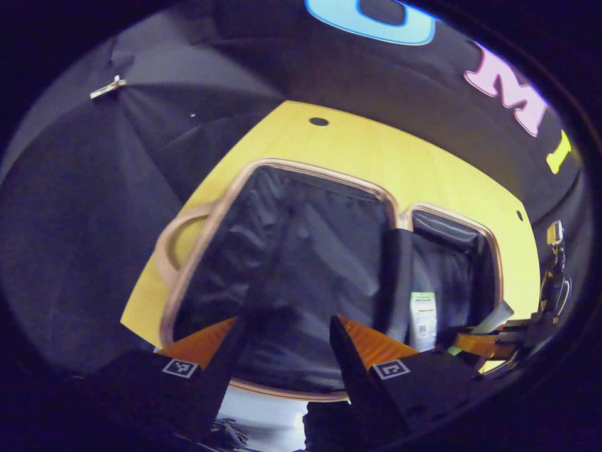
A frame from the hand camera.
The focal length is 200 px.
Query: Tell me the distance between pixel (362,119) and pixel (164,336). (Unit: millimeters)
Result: 701 mm
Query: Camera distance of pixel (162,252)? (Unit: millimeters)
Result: 229 mm
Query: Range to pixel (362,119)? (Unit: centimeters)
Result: 51.3 cm
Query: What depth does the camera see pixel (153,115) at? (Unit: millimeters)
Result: 359 mm
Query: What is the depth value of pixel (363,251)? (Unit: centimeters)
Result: 23.6 cm
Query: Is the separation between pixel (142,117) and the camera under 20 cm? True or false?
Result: False
